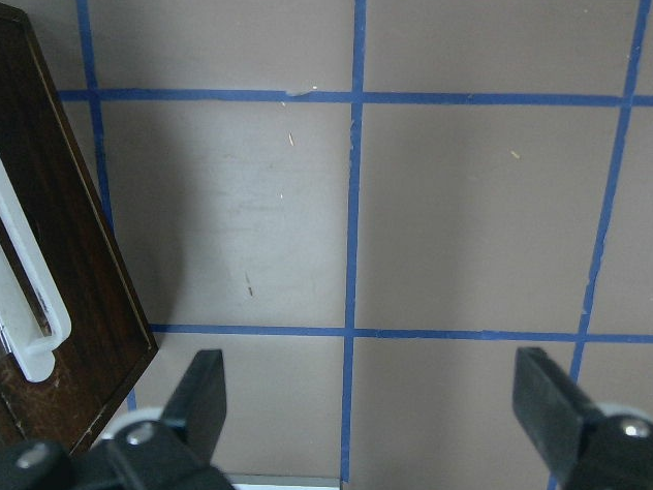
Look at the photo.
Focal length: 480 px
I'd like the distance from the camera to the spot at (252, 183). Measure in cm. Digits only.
45.7
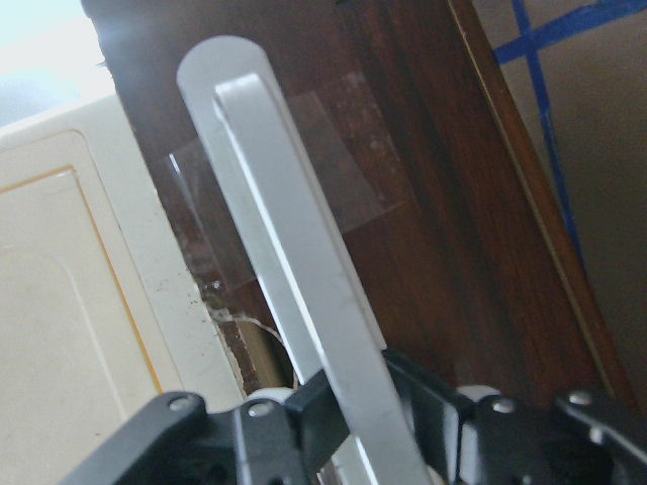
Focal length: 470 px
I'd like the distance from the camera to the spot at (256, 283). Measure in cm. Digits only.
25.4
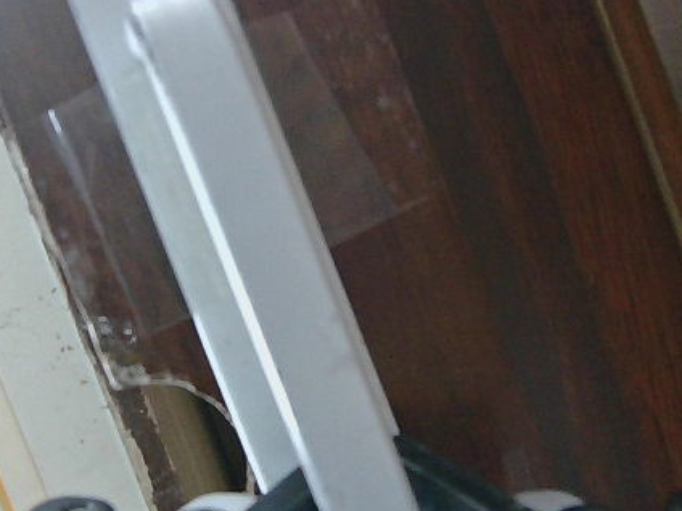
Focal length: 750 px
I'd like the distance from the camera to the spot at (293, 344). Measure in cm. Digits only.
12.3
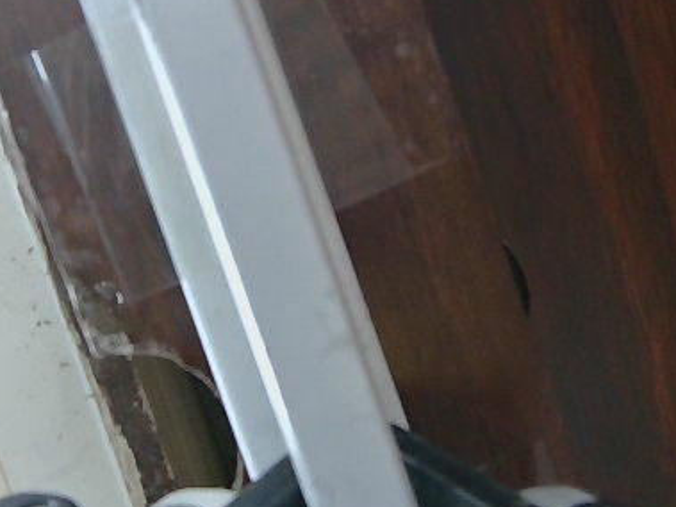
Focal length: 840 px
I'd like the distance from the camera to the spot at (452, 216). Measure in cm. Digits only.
17.0
